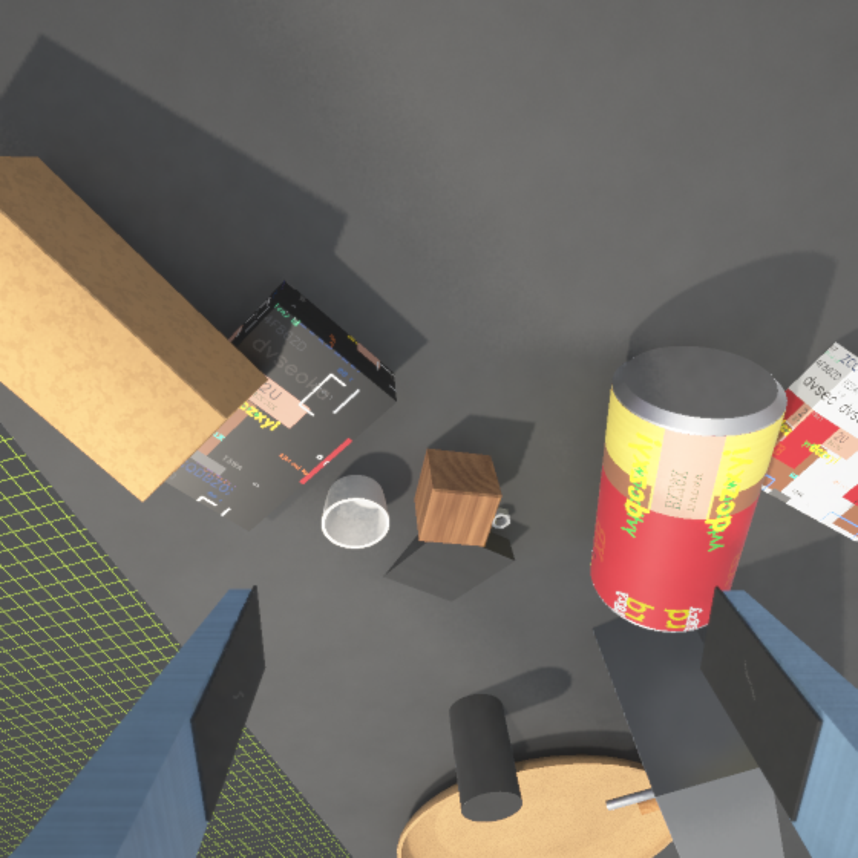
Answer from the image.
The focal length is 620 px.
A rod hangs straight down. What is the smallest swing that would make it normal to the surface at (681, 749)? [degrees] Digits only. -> 90
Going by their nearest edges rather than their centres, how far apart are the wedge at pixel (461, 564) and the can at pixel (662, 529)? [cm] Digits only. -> 3.9
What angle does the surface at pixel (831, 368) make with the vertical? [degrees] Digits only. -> 0
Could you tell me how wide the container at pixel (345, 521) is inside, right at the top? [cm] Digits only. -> 2.9
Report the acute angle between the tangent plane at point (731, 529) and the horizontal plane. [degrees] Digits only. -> 18
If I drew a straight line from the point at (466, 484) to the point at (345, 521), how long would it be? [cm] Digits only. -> 7.1
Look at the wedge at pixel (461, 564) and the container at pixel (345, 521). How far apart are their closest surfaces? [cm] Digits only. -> 2.6
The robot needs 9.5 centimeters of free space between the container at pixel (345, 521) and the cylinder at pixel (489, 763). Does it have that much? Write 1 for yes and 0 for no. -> 1
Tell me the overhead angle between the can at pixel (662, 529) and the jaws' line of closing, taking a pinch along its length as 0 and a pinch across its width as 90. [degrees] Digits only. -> 86
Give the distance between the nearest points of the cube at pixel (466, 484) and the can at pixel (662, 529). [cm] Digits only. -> 4.7
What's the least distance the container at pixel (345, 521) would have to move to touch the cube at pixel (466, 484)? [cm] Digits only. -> 1.4
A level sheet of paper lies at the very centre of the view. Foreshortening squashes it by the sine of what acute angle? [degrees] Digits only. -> 55
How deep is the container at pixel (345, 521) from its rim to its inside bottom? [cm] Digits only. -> 1.7
